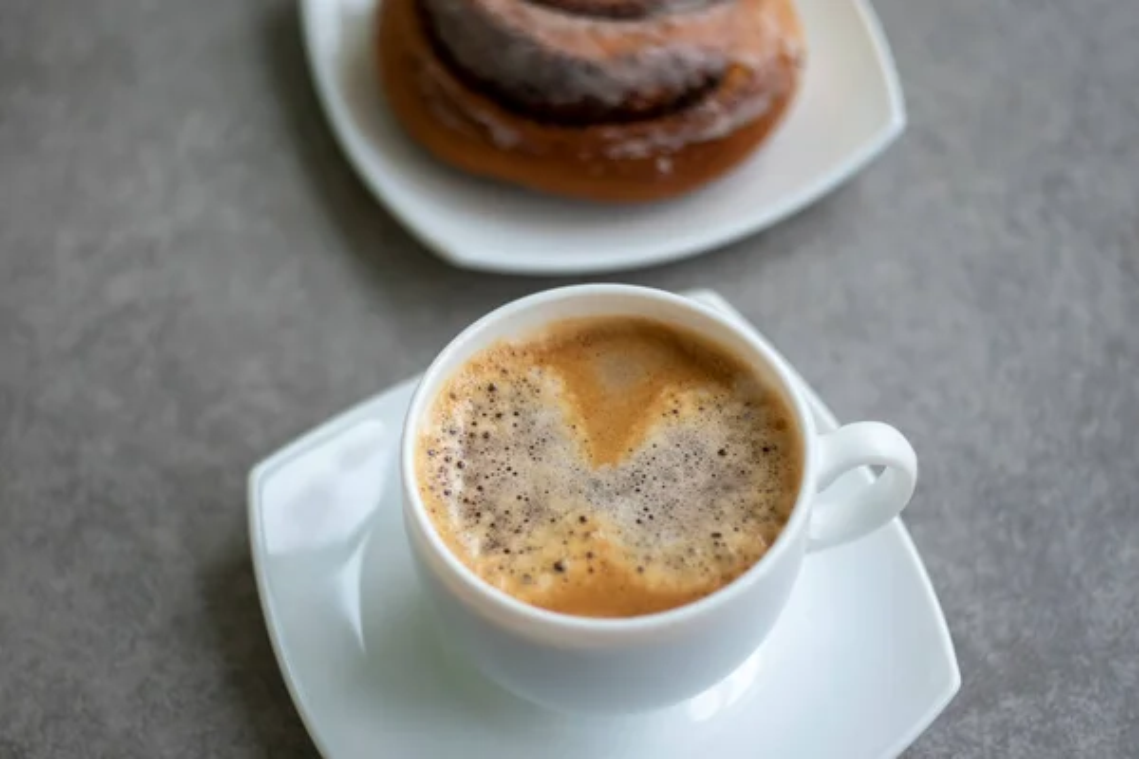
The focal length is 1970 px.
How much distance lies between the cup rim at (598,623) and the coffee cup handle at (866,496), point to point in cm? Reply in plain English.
Just about 7.2 centimetres.

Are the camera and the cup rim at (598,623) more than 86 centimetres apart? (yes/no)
No

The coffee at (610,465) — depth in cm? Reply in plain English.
Maybe 42.4 centimetres.

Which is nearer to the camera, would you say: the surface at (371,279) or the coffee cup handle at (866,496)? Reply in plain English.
Looks like the coffee cup handle at (866,496).

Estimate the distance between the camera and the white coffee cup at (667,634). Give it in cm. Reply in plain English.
Somewhere near 39.2 centimetres.

